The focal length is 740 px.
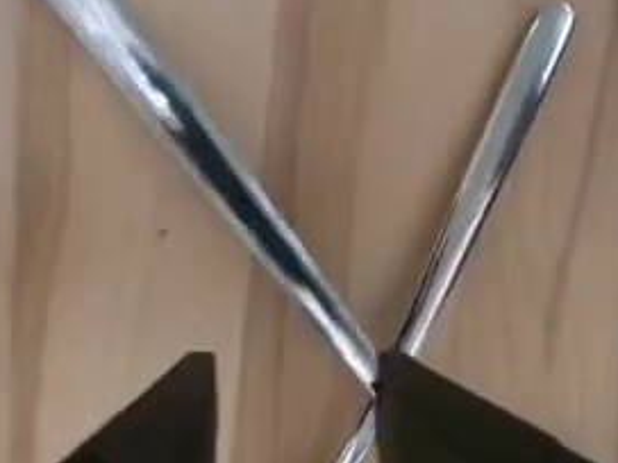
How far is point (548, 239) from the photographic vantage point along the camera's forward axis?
164 mm

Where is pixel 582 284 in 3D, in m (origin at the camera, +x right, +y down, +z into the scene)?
(0.060, 0.012, 0.169)

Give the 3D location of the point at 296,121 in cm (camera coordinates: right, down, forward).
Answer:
(-0.3, -2.1, 14.6)

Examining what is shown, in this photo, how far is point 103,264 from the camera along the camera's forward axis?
141 millimetres

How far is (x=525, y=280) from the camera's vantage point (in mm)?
165

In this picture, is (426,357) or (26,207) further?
(426,357)

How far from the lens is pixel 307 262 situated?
0.494 ft

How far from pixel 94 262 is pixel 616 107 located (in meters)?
0.113

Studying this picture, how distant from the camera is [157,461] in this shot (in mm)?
68

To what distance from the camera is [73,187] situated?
0.450 feet

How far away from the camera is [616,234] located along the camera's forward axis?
0.553 feet

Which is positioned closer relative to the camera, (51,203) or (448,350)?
(51,203)

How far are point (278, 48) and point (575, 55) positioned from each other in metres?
0.062

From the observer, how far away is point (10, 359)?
0.459 ft

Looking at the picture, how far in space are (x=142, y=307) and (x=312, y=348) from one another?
0.037 metres

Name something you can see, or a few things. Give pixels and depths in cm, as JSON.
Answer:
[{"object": "plain handle", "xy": [187, 132], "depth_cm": 13.9}, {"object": "thin-handled fork", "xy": [462, 223], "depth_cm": 15.8}]

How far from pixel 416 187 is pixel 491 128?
19 millimetres
